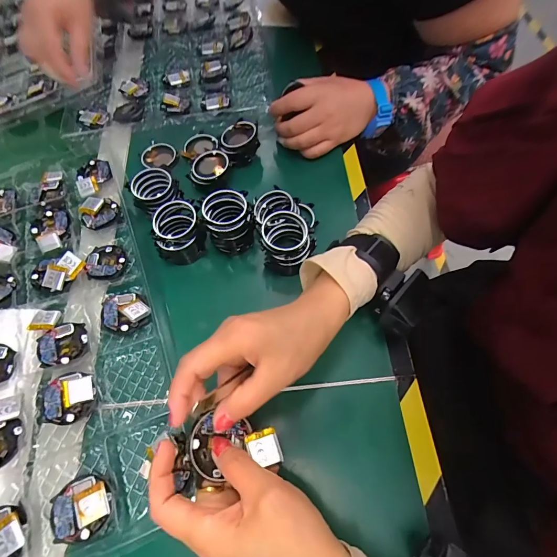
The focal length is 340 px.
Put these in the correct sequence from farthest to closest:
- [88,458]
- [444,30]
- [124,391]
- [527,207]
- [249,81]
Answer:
[249,81], [444,30], [124,391], [88,458], [527,207]

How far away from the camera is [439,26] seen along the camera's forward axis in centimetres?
41.5

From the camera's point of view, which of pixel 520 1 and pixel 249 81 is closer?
pixel 520 1

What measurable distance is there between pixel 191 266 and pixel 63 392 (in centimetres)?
16.5

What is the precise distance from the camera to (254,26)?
1.828 feet

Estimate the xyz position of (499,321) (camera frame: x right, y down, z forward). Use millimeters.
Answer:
(187, 37, 288)

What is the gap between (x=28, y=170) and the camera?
0.42m

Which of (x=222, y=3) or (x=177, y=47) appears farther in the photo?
(x=222, y=3)

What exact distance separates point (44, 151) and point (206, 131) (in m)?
0.28

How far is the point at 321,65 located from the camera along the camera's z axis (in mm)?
665

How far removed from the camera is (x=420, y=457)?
283 millimetres

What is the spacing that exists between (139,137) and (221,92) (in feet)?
0.45

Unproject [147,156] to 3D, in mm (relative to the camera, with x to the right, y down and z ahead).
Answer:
(-173, -162, 449)

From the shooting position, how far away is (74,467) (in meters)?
0.27

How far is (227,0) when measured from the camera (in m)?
0.59

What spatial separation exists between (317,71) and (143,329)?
2.024 ft

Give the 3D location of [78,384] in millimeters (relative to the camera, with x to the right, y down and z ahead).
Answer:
(-174, 92, 296)

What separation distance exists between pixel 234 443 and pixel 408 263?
0.734 feet

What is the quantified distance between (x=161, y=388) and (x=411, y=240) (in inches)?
10.58

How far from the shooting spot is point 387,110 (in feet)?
1.42

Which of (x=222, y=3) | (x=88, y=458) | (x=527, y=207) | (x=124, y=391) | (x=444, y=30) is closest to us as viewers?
(x=527, y=207)

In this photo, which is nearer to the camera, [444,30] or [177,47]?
[444,30]

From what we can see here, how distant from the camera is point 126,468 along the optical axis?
27.6 centimetres
